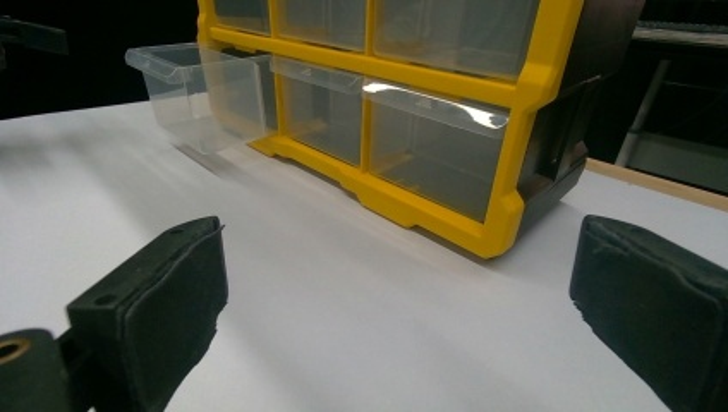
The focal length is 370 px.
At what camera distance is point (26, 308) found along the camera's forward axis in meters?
0.210

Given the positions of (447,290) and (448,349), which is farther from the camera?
(447,290)

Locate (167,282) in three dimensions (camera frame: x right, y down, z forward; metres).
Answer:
(-0.036, 0.014, 0.069)

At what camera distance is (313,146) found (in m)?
0.369

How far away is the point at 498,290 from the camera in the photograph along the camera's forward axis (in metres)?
0.242

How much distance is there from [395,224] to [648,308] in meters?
0.236

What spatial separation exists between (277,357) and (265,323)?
2.5 centimetres

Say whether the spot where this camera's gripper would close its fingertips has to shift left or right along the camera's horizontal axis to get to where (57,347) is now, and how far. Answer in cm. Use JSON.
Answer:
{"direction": "left", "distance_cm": 5.5}

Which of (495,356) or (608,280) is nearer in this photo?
(608,280)

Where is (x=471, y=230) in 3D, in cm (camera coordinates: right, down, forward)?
(7.4, 1.7, 25.7)

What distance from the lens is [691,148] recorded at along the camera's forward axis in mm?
1472

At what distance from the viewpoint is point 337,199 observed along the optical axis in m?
0.335

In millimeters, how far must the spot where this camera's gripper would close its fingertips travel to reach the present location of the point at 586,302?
53

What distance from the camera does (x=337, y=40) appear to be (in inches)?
11.62

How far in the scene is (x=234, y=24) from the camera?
15.35 inches

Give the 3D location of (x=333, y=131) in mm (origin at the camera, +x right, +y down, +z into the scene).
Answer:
(-27, -67, 340)

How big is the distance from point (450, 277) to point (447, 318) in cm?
3.9

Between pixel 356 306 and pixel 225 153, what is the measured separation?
263mm

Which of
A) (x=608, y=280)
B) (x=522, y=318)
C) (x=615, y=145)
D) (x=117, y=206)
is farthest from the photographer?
(x=615, y=145)

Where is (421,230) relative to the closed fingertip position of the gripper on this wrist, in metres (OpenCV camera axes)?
(0.037, 0.014, 0.186)

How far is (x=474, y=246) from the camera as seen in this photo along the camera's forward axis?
257 mm

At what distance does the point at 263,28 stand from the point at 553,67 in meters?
0.274

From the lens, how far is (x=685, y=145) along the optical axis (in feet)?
4.845

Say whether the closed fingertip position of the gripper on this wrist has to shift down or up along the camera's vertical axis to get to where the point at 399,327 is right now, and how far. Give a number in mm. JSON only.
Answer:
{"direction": "down", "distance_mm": 62}

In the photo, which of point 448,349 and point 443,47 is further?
point 443,47

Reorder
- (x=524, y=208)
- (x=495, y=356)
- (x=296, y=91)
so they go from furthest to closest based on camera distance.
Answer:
(x=296, y=91) > (x=524, y=208) > (x=495, y=356)

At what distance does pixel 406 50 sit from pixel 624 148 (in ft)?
5.570
